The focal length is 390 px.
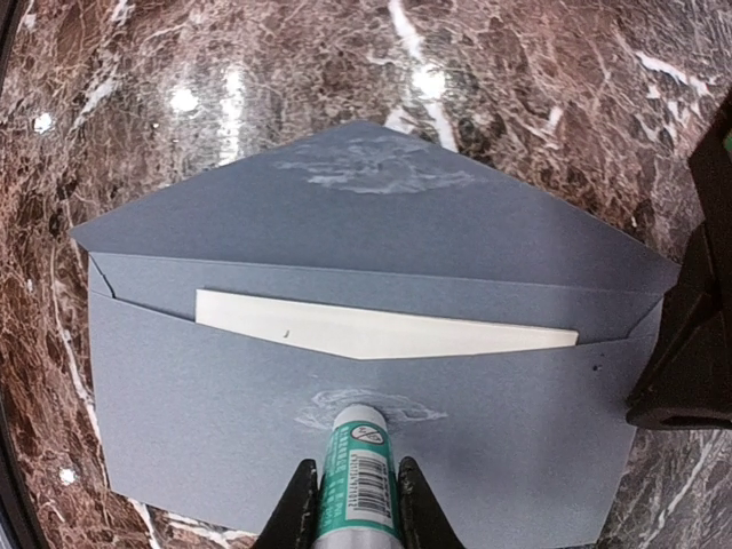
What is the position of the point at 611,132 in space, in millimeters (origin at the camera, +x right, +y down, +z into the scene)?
(90, -50, 111)

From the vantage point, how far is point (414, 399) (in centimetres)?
12.2

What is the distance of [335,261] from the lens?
0.12 m

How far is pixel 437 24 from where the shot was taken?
4.49 inches

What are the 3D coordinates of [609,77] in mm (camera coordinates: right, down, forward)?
(92, -72, 109)

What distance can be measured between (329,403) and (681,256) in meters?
0.14

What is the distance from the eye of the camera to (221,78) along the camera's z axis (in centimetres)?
12.2

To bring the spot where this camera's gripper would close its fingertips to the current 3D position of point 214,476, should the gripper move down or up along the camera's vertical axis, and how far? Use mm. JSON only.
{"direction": "down", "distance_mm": 25}

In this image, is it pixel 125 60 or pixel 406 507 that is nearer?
pixel 406 507

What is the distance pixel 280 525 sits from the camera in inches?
2.48

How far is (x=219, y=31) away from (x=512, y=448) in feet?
0.60

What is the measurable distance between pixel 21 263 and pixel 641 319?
0.26m

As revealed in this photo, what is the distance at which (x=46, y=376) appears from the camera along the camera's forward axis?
140 mm

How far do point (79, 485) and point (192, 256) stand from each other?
0.462 ft

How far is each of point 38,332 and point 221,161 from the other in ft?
0.39

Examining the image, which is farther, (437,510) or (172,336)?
(172,336)

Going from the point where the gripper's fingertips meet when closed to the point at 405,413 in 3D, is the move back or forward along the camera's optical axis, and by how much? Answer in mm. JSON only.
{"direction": "forward", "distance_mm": 29}

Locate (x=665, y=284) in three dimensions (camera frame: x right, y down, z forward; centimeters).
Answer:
(11.1, 0.3, 11.0)

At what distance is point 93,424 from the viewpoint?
0.14 meters

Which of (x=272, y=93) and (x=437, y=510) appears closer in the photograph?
(x=437, y=510)

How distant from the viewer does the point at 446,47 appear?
0.12 meters

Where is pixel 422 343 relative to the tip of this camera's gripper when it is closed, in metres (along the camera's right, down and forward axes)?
(0.021, -0.031, 0.027)

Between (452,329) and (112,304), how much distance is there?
0.404ft

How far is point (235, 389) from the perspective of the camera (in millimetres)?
126

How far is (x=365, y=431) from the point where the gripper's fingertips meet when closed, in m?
0.01
